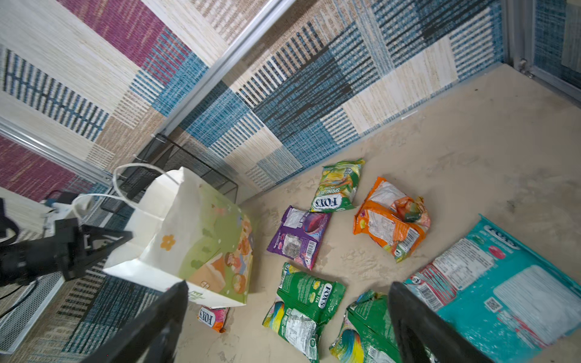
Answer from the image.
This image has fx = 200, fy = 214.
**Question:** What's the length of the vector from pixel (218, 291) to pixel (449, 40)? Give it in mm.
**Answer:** 702 mm

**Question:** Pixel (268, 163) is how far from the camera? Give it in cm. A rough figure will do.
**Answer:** 73 cm

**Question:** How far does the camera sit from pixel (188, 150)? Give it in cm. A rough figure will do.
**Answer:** 70 cm

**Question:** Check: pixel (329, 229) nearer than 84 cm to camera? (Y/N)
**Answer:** Y

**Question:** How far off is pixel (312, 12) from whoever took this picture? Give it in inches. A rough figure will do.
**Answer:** 17 in

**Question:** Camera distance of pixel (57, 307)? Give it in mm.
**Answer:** 596 mm

